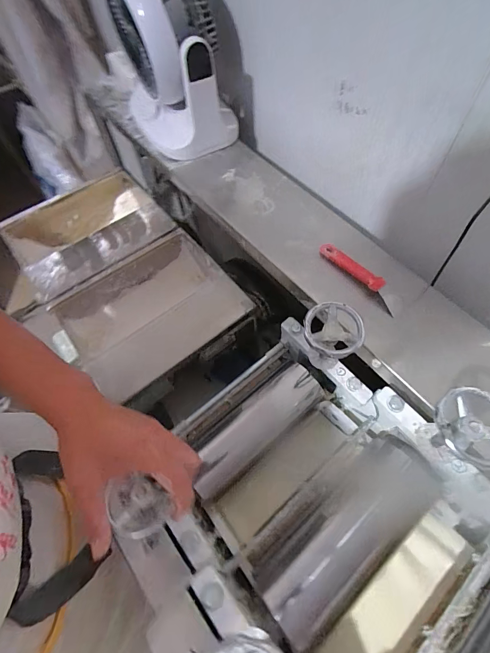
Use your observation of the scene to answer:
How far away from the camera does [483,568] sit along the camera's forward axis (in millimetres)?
377

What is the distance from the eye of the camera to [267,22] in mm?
644

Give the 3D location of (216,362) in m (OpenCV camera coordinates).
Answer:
(-0.058, 0.076, 0.755)

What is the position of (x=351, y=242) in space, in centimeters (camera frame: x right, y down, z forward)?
(18.1, -14.3, 56.0)

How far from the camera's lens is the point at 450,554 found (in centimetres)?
42.4

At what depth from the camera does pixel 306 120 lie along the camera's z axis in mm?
1093

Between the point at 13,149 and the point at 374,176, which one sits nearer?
the point at 374,176

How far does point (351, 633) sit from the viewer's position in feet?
1.341

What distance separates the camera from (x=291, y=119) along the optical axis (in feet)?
3.606

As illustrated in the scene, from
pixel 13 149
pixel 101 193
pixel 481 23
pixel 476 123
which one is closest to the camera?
pixel 481 23

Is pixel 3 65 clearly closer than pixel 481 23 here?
No

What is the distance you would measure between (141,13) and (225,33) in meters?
0.125

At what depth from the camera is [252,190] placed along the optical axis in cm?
61.7

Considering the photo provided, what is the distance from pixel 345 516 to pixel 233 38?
2.284 feet

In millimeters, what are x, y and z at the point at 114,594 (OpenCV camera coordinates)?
(-188, 391, 541)

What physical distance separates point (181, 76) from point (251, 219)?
0.830 feet

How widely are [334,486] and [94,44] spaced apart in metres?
1.193

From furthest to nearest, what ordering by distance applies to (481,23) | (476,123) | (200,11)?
1. (200,11)
2. (476,123)
3. (481,23)

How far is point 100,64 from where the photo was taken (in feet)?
3.013

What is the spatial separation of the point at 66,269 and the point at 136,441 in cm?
43.3

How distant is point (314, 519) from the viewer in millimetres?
424

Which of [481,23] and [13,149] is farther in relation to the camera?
[13,149]

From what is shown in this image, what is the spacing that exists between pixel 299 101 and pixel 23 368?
1.044 m
